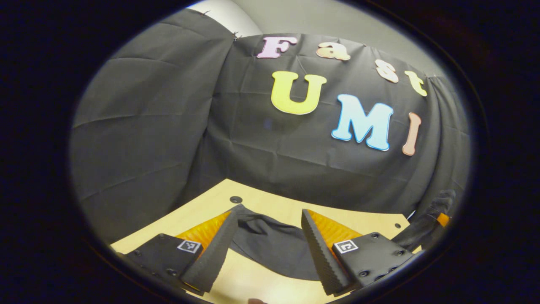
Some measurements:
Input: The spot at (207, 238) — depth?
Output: 7.6 cm
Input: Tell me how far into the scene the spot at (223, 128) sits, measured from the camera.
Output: 112.9 cm
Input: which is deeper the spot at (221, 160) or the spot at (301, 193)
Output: The spot at (221, 160)
